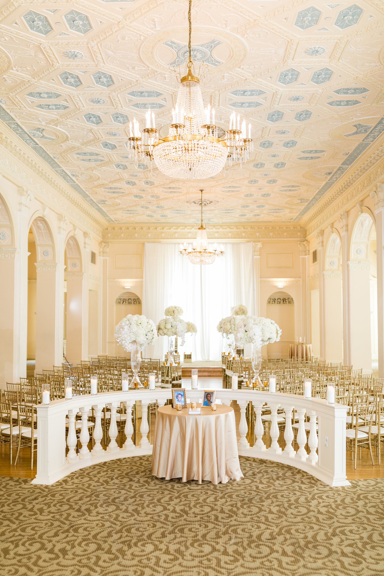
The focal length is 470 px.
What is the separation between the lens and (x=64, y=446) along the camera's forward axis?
554 centimetres

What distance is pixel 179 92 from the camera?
18.2 feet

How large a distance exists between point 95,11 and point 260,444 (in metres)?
5.99

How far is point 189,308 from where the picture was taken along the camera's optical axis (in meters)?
19.8

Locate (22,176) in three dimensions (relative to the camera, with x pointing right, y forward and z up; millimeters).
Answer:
(-4017, 11012, 2632)

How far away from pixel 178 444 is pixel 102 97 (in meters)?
6.18

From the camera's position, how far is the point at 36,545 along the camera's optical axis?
3.76 meters

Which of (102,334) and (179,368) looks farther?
(102,334)

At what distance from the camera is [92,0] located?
5697mm

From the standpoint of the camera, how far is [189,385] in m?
13.5

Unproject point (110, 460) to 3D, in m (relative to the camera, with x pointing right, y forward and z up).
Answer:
(-1.07, 6.12, -2.26)

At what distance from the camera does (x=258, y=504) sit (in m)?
4.59

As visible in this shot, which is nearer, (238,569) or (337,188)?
(238,569)

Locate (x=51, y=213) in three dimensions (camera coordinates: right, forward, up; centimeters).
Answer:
(-403, 1339, 214)

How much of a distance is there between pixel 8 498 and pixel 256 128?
8.11m

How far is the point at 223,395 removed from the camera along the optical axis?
6.32 metres

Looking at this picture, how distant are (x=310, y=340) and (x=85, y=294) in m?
9.08

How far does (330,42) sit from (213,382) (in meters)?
10.5

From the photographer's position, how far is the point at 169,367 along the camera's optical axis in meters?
11.6

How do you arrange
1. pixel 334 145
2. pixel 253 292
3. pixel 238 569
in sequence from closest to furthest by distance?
pixel 238 569 → pixel 334 145 → pixel 253 292

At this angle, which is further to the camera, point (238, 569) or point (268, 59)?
point (268, 59)

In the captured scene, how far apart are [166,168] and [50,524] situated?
13.1 feet

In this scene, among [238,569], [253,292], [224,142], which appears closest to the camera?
[238,569]
